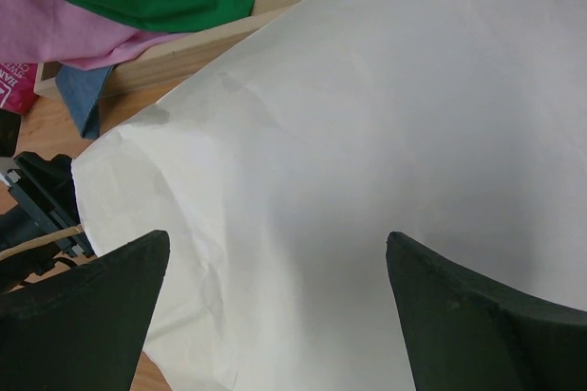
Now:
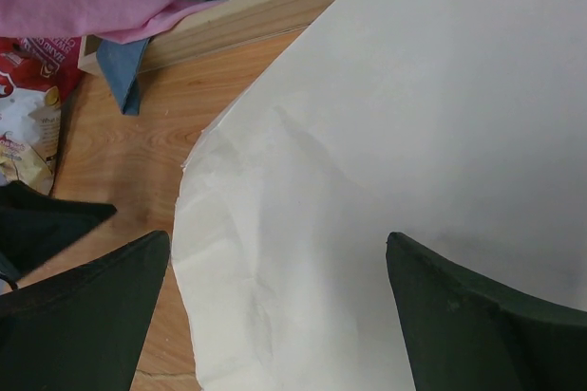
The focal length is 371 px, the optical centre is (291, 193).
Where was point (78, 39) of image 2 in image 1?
[33, 65]
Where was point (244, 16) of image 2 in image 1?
[207, 48]
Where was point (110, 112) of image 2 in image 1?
[65, 136]
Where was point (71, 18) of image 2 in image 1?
[35, 45]
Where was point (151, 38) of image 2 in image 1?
[115, 65]
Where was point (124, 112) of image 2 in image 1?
[84, 136]
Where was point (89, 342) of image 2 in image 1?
on the gripper
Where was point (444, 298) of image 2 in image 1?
on the gripper
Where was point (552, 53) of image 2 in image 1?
[456, 86]
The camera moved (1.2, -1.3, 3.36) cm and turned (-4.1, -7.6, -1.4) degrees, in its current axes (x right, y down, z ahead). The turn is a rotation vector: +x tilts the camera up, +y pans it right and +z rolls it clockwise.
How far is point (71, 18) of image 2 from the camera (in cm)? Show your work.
Match in image 1: (35, 45)
Lens distortion: small
With the camera's turn undone = (35, 45) rotated by (4.1, 7.6, 1.4) degrees = (99, 21)
Disparity in x = 99 − 71 = 28 px
Pixels from centre = 99 − 291 = -192 px
Depth = (focal length × move right − pixels from centre × move ahead) / disparity = (371 × 1.2 − (-192) × 3.36) / 28 = (445.2 − (-645.12)) / 28 = 1090.32 / 28 = 38.9 cm
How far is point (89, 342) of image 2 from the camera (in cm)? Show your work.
Match in image 1: it moves with the camera, so can't triangulate
Estimated depth ≈ 9.3 cm
